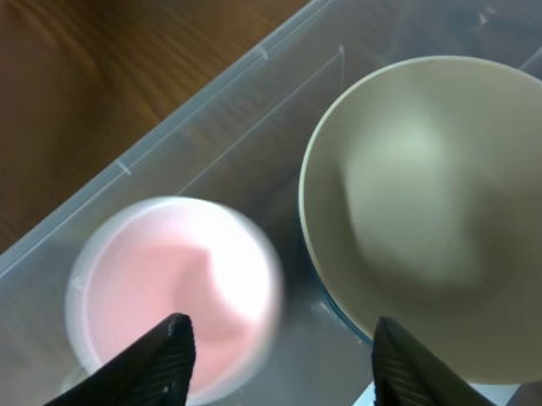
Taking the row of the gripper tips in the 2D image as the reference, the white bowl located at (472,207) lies above it.
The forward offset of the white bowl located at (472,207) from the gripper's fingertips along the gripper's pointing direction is 16.2 cm.
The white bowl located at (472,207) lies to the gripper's right.
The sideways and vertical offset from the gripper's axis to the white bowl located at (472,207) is 12.9 cm right and 3.6 cm down.
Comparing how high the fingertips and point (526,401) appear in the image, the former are higher.
